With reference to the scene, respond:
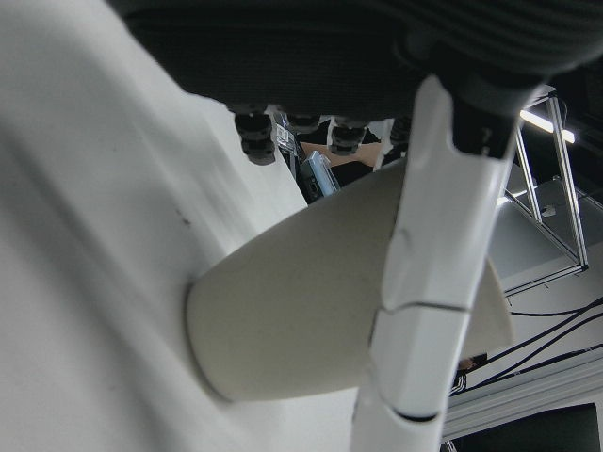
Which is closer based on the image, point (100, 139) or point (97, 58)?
point (100, 139)

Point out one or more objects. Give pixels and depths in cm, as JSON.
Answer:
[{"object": "beige cup", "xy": [320, 301], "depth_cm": 13.8}]

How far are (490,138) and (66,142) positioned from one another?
0.13 meters

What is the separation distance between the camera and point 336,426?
291 millimetres

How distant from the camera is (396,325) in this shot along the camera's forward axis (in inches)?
3.50

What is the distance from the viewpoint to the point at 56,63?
15.5 cm

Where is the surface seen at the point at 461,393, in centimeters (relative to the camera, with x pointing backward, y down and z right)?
(-71.6, 27.8, 26.0)

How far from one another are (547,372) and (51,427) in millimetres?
749

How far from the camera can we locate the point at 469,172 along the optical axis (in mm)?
76

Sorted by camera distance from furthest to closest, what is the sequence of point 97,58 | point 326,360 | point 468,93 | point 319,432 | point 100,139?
point 319,432 → point 97,58 → point 100,139 → point 326,360 → point 468,93

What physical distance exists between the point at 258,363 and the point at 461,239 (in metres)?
0.09

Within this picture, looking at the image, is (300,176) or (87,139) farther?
(300,176)

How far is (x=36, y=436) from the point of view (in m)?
0.09

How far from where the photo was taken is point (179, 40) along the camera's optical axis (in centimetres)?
8.2

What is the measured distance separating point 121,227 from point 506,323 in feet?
0.42

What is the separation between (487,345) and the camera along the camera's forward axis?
12.7 cm

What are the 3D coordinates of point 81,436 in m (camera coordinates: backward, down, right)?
(-0.103, 0.051, -0.053)

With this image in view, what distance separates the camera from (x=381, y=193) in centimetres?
13.9
